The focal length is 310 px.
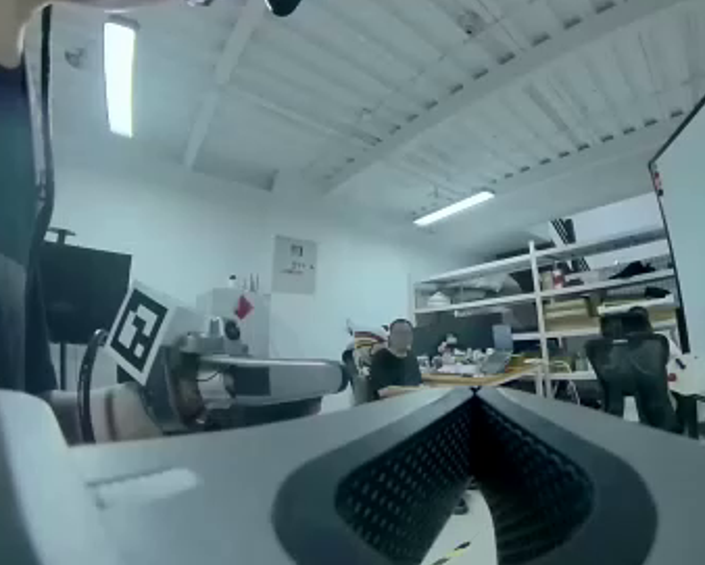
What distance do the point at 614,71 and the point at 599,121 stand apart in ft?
2.13

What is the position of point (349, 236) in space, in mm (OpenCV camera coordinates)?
(-48, -523, 3717)

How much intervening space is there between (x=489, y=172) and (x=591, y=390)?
8.265 feet

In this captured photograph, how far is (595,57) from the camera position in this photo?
1293mm

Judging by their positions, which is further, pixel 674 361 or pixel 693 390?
pixel 674 361

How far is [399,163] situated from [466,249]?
201.1 centimetres

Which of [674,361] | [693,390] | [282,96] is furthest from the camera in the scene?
[282,96]

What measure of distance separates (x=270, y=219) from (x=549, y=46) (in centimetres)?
290.2

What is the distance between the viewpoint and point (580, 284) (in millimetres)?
2331

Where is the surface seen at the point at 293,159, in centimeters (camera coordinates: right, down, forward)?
(-65.5, -122.1, 320.9)

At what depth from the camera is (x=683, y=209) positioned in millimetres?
584

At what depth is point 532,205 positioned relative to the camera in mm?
3304

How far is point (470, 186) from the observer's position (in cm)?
344.1

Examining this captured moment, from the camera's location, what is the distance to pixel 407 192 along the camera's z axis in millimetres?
3677

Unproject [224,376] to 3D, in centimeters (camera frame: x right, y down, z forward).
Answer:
(-9.1, 6.5, 22.9)

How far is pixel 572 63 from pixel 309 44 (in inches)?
69.17

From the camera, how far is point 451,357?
3.01 meters

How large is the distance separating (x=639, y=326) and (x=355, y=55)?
241.5cm

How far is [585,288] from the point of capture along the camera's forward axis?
87.64 inches

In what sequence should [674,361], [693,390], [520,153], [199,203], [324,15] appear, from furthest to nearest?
[199,203] > [520,153] > [324,15] > [674,361] > [693,390]

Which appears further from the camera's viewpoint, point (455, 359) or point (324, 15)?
point (455, 359)

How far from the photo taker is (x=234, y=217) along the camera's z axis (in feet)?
10.48

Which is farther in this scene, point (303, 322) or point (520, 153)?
point (303, 322)
